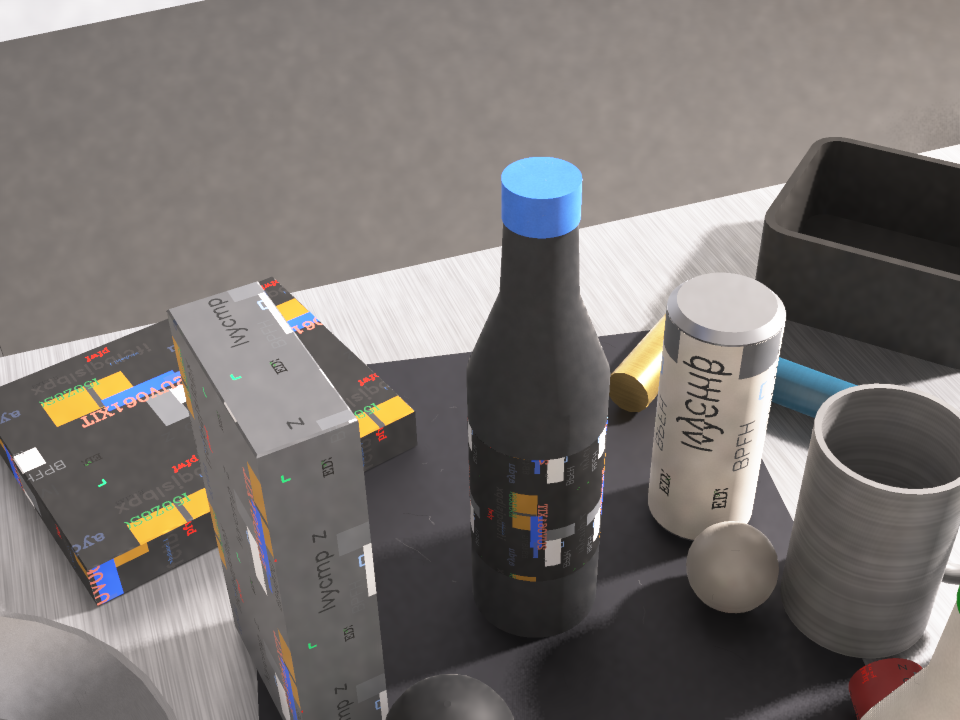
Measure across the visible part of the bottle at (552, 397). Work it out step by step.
Actual size ≈ 5.8 cm
Edges: (467, 397), (608, 397)
Size in the image = 608 - 467 = 141 px
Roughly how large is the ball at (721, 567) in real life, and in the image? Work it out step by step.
Actual size ≈ 4.2 cm
Edges: (686, 567), (778, 567)
Size in the image = 778 - 686 = 92 px
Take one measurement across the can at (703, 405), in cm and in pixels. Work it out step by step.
Actual size ≈ 5.1 cm
Edges: (658, 398), (768, 416)
Size in the image = √((768 - 658)² + (416 - 398)²) = 111 px
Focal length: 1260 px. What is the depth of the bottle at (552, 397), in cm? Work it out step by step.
Depth = focal length · actual size / size in the image = 1260 · 5.8 / 141 = 51.8 cm
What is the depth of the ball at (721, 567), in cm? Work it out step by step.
Depth = focal length · actual size / size in the image = 1260 · 4.2 / 92 = 57.5 cm
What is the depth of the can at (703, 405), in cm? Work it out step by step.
Depth = focal length · actual size / size in the image = 1260 · 5.1 / 111 = 57.9 cm
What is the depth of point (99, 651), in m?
0.53
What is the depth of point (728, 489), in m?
0.60
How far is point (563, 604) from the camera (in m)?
0.58
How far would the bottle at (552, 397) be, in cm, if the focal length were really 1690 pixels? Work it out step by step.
Depth = focal length · actual size / size in the image = 1690 · 5.8 / 141 = 69.5 cm
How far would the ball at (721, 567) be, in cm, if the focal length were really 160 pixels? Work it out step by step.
Depth = focal length · actual size / size in the image = 160 · 4.2 / 92 = 7.3 cm
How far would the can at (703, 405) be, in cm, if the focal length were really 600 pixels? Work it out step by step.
Depth = focal length · actual size / size in the image = 600 · 5.1 / 111 = 27.6 cm
